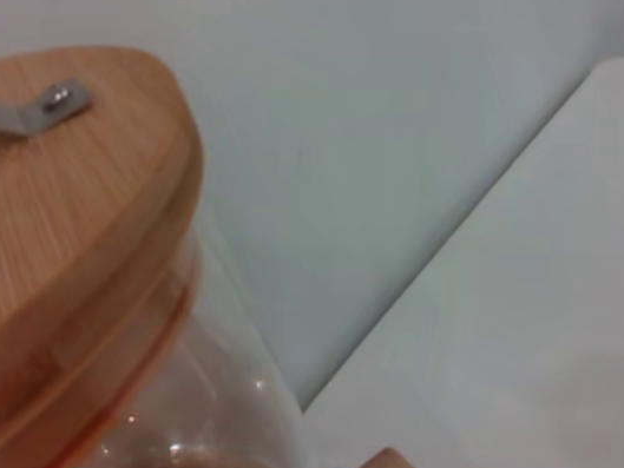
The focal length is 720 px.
[request] How far is the spot at [513, 85] from the spot at [227, 180]?
A. 0.447 meters B. 0.316 meters
[reply] B
[request] Roughly how far is the spot at [87, 383] from the spot at [159, 33] in the actual scene?
A. 0.157 meters B. 0.256 meters
[reply] B
[request] Would the spot at [513, 85] be farther from the viewpoint than the spot at [227, 180]?
A. Yes B. No
[reply] A
[request] Estimate the camera's range to the spot at [159, 33].
A. 0.039 meters B. 0.332 meters C. 0.080 meters D. 0.163 meters
[reply] B
[request] Roughly how far is the spot at [232, 242] from the spot at [168, 193] in the actual scene?
A. 0.589 meters B. 1.224 meters C. 0.283 meters D. 0.136 meters
[reply] C
